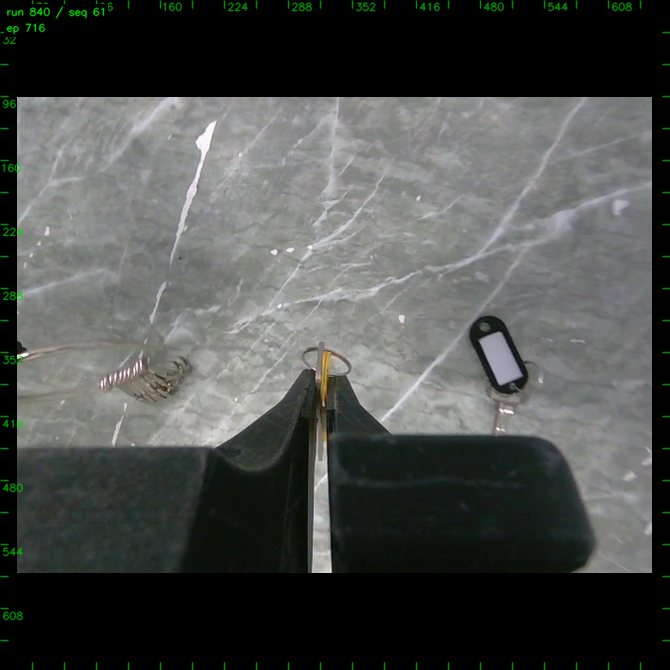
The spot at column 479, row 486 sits 3.1 centimeters from the camera.
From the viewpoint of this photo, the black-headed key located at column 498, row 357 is 23.2 centimeters away.
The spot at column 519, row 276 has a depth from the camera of 23.3 centimeters.
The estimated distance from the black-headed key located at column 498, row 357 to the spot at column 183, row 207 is 22.7 centimeters.
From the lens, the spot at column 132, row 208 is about 27.0 centimeters away.
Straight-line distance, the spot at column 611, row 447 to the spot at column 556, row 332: 7.4 centimeters.
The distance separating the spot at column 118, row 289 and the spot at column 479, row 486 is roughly 29.7 centimeters.
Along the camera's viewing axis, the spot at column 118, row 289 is 27.2 centimeters out.
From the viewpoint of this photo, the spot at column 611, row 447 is 22.6 centimeters away.
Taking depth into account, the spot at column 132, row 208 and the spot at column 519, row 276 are 26.1 centimeters apart.
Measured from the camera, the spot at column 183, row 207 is 26.4 centimeters away.
